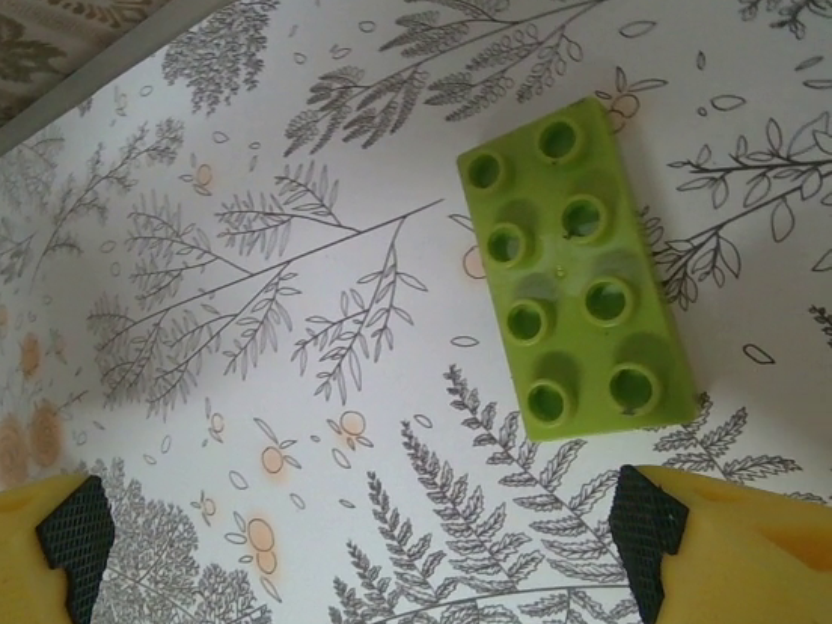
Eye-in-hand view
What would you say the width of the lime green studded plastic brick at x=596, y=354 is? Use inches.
1.2in
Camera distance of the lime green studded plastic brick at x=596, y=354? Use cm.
11.1cm
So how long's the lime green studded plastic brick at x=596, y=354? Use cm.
6.2cm
